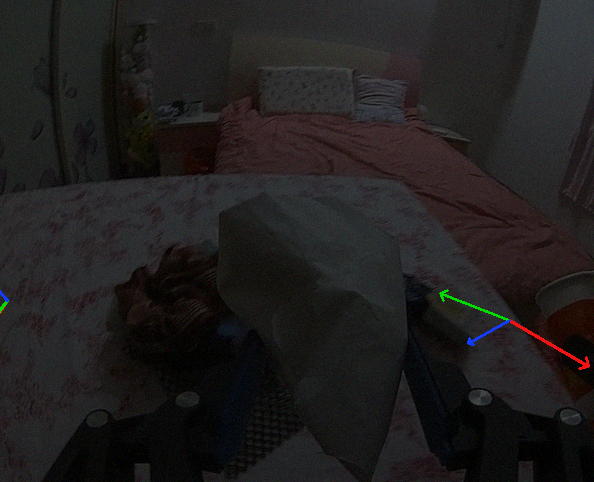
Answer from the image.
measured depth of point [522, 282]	747 millimeters
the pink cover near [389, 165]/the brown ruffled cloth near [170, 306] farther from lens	The pink cover
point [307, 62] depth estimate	2002 millimeters
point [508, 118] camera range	2475 millimeters
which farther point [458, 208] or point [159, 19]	Point [159, 19]
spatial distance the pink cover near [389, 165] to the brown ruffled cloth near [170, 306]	1357 millimeters
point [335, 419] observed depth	97 millimeters
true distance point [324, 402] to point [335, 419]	7 millimeters
